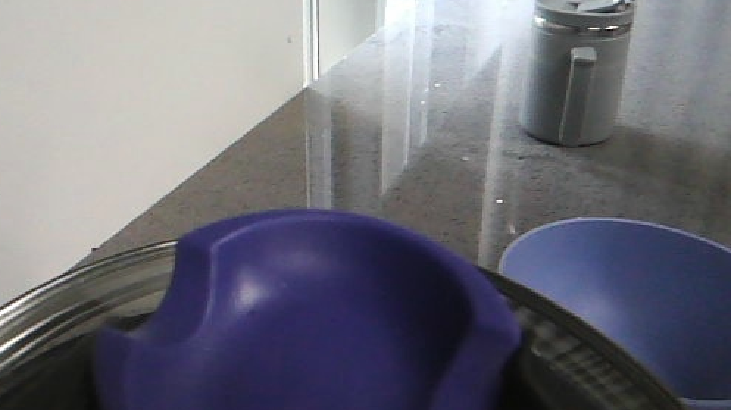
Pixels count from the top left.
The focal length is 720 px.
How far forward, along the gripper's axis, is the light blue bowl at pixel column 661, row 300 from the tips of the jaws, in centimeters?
26.6

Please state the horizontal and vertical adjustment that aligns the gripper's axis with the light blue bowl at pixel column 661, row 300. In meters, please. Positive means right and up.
(0.206, -0.148)

